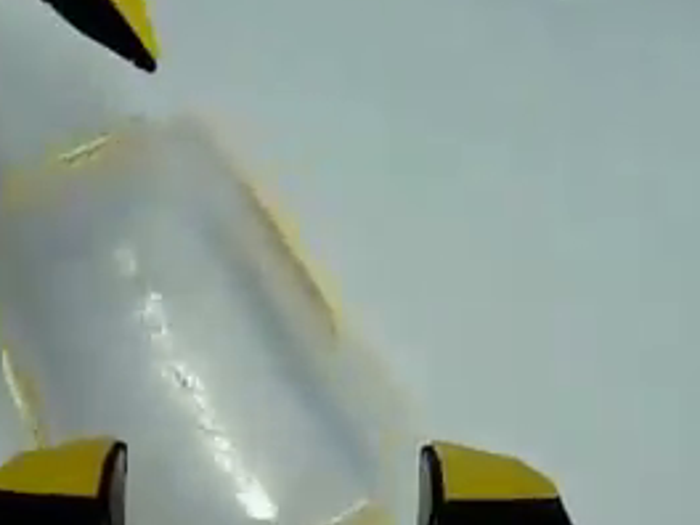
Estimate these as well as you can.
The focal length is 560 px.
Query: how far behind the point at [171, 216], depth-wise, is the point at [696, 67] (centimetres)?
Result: 14.7
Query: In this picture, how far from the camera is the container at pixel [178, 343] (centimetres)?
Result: 24.5
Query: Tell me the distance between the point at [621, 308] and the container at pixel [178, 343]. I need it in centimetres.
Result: 23.4
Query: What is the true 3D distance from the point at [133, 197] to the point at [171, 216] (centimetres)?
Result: 2.4
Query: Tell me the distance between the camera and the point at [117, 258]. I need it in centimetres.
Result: 25.9
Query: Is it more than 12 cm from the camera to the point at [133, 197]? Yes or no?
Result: yes
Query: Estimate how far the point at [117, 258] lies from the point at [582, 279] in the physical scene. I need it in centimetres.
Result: 24.6
